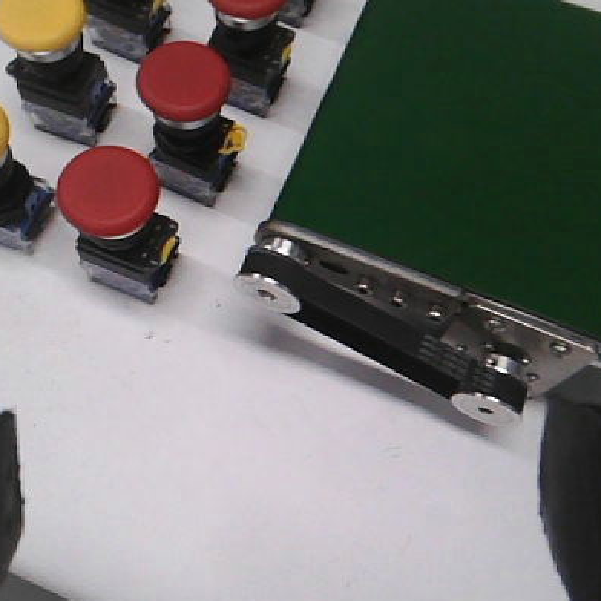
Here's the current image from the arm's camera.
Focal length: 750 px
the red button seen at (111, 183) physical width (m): 0.037
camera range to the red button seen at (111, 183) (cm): 28.3
